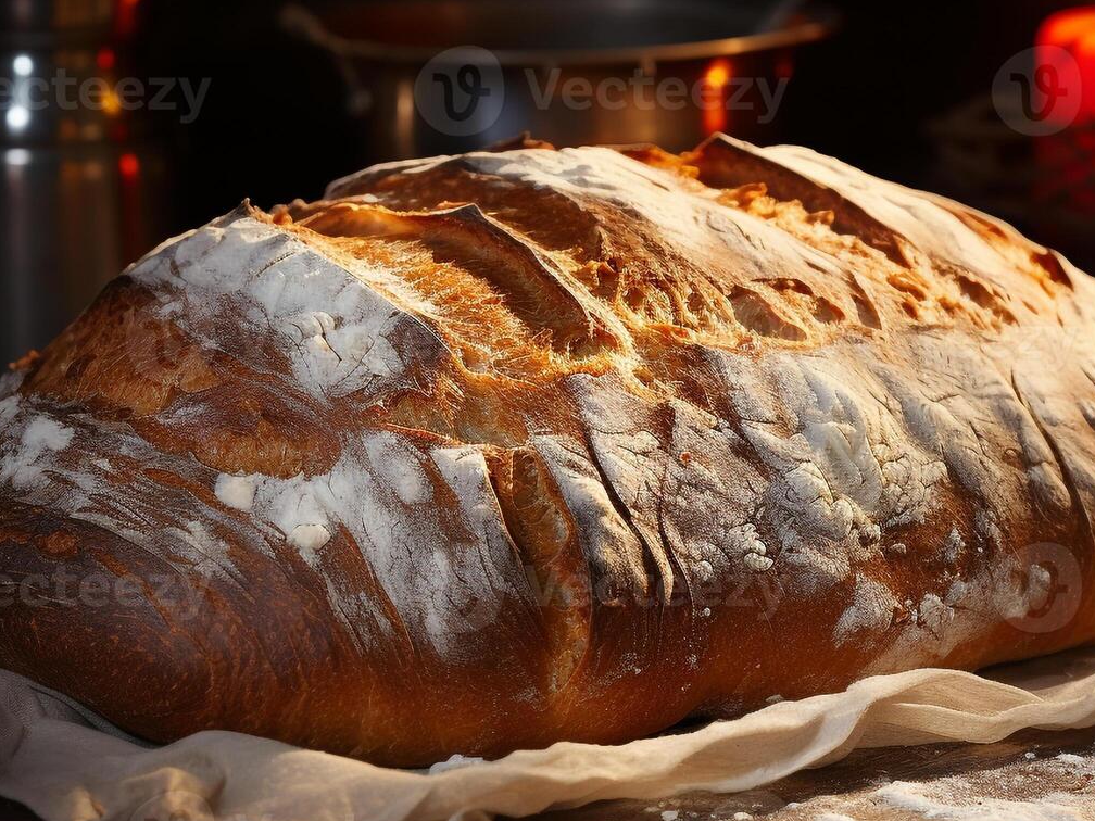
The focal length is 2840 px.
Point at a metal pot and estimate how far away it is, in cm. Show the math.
Pixel: (559, 67)
Edges: (291, 30), (832, 30)
Apparent size = 832 − 291 = 541 px
Actual size ≈ 17.6 cm
Distance = focal length × actual size ÷ apparent size = 2840 × 17.6 ÷ 541 = 92.4 cm
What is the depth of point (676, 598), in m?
0.702
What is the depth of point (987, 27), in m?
1.196
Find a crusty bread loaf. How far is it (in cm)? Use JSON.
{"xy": [562, 455], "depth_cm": 70.0}
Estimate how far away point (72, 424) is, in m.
0.713
